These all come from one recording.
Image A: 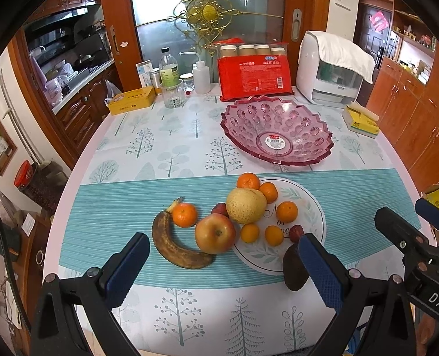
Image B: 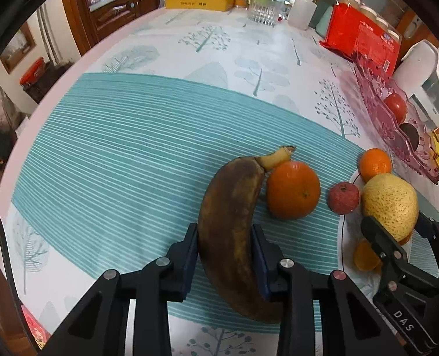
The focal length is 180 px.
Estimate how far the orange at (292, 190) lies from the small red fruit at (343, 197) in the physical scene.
2.3 inches

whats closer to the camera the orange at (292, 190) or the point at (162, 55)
The orange at (292, 190)

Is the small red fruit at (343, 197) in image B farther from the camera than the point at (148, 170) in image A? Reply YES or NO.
NO

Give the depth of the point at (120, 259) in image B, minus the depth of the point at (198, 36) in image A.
-17.4 inches

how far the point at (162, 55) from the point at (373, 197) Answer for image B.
12.2 inches

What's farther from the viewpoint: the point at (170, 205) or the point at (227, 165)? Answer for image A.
The point at (227, 165)

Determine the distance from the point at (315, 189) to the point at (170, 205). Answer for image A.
12.1 inches

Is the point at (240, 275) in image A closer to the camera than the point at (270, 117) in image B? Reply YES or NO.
NO

